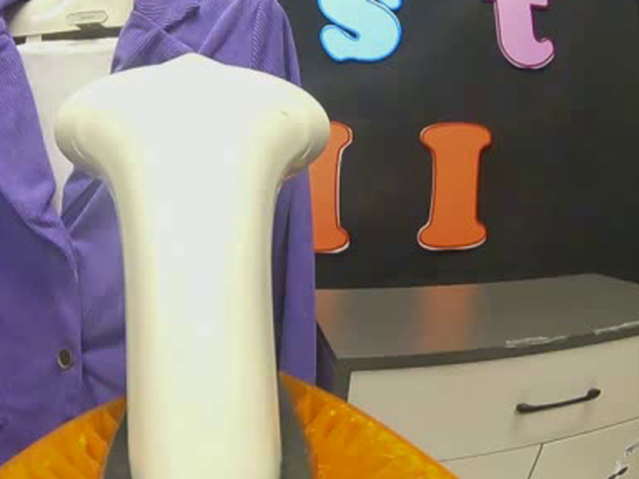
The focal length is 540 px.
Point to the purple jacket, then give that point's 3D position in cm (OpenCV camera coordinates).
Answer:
(32,250), at (-27.2, 1.8, 47.2)

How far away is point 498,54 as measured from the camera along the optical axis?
3.829 feet

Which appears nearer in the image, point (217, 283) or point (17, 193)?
point (217, 283)

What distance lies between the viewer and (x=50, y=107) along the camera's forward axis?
487mm

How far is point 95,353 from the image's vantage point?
48.3 centimetres

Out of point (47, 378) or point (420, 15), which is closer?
point (47, 378)

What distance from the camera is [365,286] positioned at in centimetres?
120.9

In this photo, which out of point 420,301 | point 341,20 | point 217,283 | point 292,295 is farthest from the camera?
point 341,20

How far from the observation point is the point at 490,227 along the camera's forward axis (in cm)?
121.1

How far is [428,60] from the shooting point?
3.809 feet

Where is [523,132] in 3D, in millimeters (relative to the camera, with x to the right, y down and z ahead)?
(483, -266, 1189)

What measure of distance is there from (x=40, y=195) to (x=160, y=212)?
403 millimetres

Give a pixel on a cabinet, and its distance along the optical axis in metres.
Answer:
[523,383], 0.569 metres

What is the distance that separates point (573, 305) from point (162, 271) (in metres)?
0.70

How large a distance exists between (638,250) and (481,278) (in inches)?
17.78

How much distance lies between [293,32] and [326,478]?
1.19m

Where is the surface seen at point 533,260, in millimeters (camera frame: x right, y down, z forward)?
(508, 68, 1225)

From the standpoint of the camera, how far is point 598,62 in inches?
46.51

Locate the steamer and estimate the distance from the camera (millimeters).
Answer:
(195, 350), 114 millimeters

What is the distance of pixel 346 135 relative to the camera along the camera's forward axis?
116.6cm
